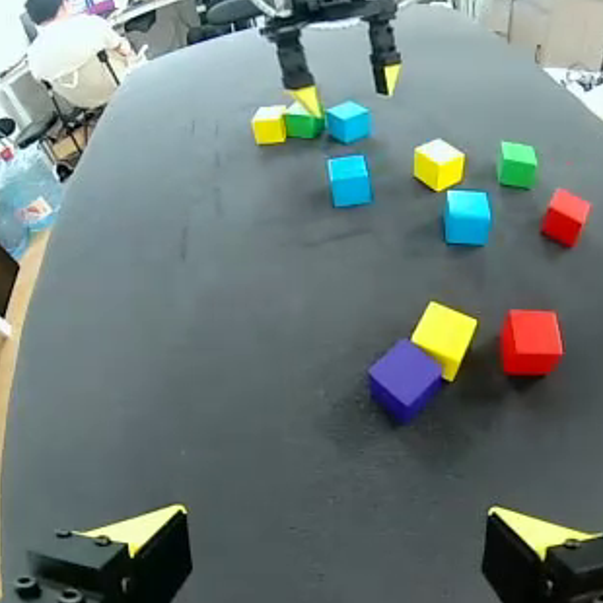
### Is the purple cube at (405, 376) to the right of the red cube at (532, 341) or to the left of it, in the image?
left

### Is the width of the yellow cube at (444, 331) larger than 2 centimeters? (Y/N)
Y

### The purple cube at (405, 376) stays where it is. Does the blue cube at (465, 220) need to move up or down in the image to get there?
down

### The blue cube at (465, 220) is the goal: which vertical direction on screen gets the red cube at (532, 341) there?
up

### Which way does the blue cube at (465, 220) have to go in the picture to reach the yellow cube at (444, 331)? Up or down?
down

